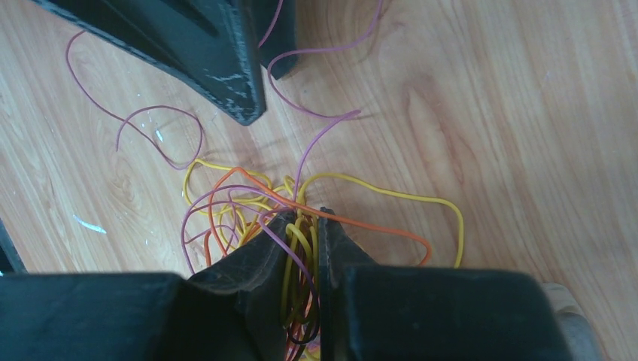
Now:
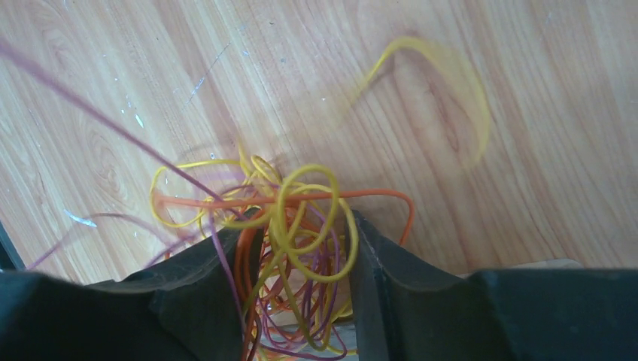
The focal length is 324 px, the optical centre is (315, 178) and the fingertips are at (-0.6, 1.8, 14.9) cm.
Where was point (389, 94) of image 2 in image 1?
[403, 130]
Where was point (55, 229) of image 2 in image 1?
[61, 234]
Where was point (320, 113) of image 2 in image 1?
[338, 141]
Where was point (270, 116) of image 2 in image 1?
[290, 141]
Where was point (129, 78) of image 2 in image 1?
[152, 95]
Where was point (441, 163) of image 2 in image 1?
[447, 193]
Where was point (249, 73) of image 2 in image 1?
[273, 101]
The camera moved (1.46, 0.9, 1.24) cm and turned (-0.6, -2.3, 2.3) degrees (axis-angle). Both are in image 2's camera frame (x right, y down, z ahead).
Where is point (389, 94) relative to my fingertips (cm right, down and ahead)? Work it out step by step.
In image 1: (403, 130)
Lens distortion: small
Without the rotation = (403, 130) rotated by (0.6, 2.3, -2.3) degrees = (415, 122)
Shift in y = 122 - 94 = 28 px
Pixels from centre = 122 - 178 = -56 px
Depth = (focal length × move down - pixels from centre × move ahead) / shift = (324 × 0.9 - (-56) × 1.24) / 28 = (291.6 - (-69.44)) / 28 = 361.04 / 28 = 12.9 cm
Right of the camera = (x - centre x) × depth / focal length = (389 - 315) × 12.9 / 324 = 2.9 cm
Down from the camera = (y - centre y) × depth / focal length = (94 - 178) × 12.9 / 324 = -3.3 cm
From the fingertips = (right, down, depth) - fingertips = (2.9, -3.3, 12.9) - (-0.6, 1.8, 14.9) = (3.5, -5.1, -2.0) cm
Would the fingertips close on that exact spot? no
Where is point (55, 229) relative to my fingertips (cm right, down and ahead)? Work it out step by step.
In image 1: (61, 234)
Lens distortion: small
Without the rotation = (61, 234) rotated by (0.6, 2.3, -2.3) degrees = (84, 238)
Shift in x = 84 - 55 = 29 px
Pixels from centre = 84 - 315 = -231 px
Depth = (focal length × move right - pixels from centre × move ahead) / shift = (324 × 1.46 - (-231) × 1.24) / 29 = (473.04 - (-286.44)) / 29 = 759.48 / 29 = 26.2 cm
Right of the camera ≈ -21.4 cm
Down from the camera ≈ 4.2 cm
From the fingertips = (right, down, depth) - fingertips = (-21.4, 4.2, 26.2) - (-0.6, 1.8, 14.9) = (-20.8, 2.4, 11.3) cm
Would the fingertips close on that exact spot? no
